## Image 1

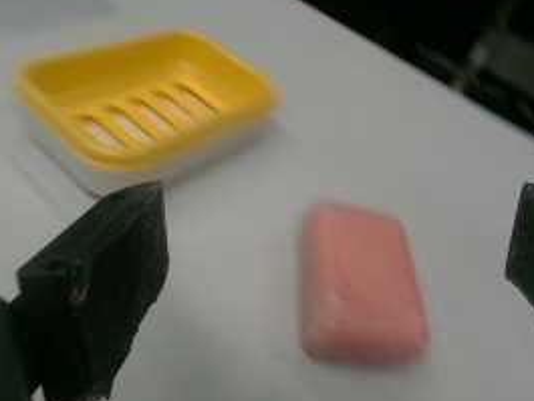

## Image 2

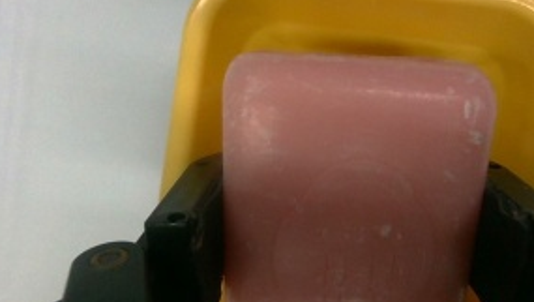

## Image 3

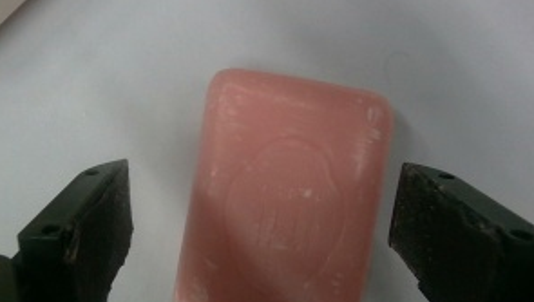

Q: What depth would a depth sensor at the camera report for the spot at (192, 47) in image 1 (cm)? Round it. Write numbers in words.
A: Thirty centimetres.
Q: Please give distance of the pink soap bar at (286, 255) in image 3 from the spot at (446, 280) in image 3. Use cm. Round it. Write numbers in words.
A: Four centimetres.
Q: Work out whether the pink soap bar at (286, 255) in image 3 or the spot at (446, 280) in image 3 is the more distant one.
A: The pink soap bar at (286, 255) in image 3.
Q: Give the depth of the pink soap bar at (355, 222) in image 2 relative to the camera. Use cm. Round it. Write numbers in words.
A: Seven centimetres.
